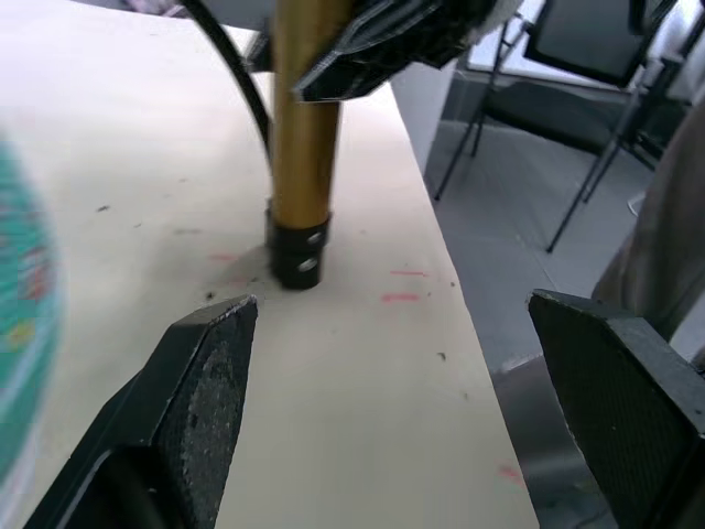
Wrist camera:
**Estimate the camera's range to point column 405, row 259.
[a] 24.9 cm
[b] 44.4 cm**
a

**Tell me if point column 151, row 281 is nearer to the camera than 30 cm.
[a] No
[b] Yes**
b

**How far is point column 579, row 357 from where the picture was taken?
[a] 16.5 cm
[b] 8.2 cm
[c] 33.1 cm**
b

